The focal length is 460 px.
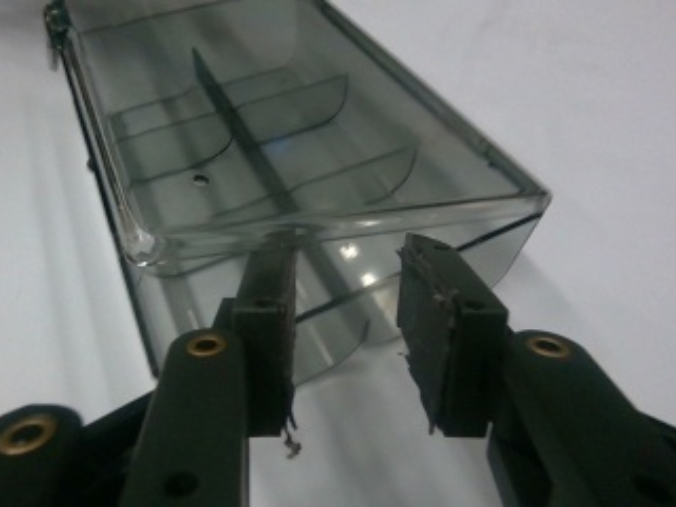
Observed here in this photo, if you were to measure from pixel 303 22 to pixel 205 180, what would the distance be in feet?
0.337

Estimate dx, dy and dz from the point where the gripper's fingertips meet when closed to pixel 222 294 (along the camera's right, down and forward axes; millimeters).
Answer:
(-43, 7, 56)

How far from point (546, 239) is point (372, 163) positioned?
79mm

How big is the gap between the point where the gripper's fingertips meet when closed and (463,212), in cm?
4.2

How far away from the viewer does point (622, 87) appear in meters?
0.270

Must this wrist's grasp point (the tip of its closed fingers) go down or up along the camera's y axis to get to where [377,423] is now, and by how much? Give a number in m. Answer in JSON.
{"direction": "down", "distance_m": 0.045}

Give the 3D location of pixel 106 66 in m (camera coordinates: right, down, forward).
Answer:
(-0.113, -0.092, 0.215)

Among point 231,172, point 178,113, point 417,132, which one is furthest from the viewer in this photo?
point 178,113

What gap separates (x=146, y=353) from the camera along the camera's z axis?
0.154 meters

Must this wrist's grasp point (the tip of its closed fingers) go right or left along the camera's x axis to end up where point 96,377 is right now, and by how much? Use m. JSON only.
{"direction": "left", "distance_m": 0.083}

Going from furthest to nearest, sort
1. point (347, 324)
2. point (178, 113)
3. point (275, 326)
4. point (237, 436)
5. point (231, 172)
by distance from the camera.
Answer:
point (178, 113) → point (231, 172) → point (347, 324) → point (275, 326) → point (237, 436)

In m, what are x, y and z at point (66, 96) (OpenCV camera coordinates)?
(-0.154, -0.089, 0.247)

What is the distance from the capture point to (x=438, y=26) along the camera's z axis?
1.012 feet

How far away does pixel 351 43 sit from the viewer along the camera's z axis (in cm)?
20.7

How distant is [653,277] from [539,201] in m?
0.080

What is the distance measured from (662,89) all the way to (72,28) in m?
0.309

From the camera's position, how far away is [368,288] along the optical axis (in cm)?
10.4

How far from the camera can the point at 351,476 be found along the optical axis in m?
0.136

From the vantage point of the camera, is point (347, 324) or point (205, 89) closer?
point (347, 324)

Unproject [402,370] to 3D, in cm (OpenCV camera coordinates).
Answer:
(2.1, 4.0, 15.7)

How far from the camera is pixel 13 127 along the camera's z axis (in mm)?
229

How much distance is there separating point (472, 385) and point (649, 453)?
2.8 centimetres

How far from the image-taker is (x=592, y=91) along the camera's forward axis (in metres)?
0.266

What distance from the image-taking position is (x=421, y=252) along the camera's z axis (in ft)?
0.322

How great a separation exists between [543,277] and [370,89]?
0.353 feet

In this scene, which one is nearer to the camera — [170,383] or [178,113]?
[170,383]

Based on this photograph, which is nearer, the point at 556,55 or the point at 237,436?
the point at 237,436
